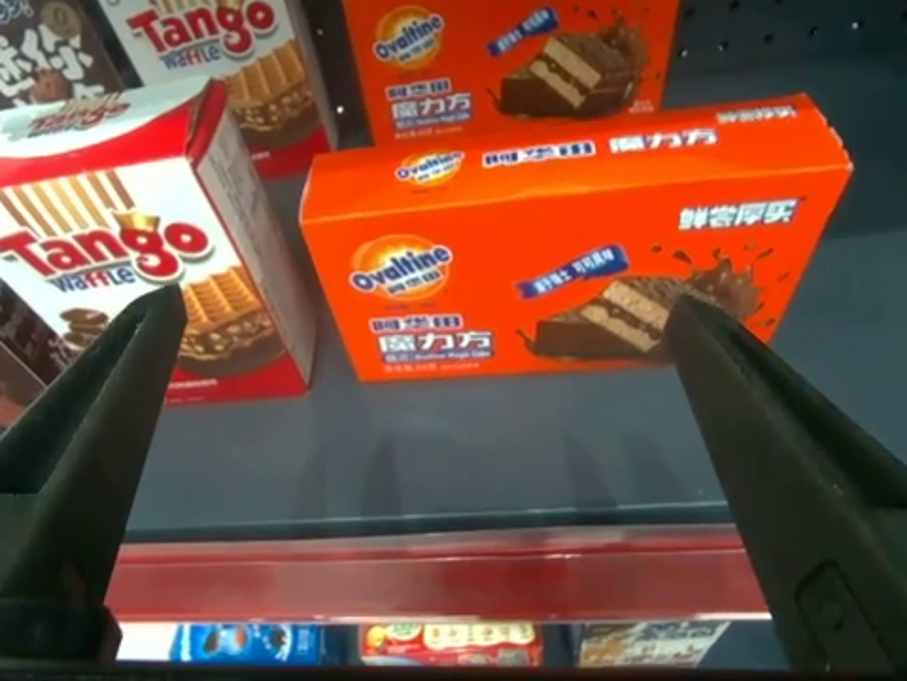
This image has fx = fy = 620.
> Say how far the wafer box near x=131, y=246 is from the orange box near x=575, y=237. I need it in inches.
6.0
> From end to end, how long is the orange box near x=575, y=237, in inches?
6.7
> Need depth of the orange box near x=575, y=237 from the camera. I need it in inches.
8.2
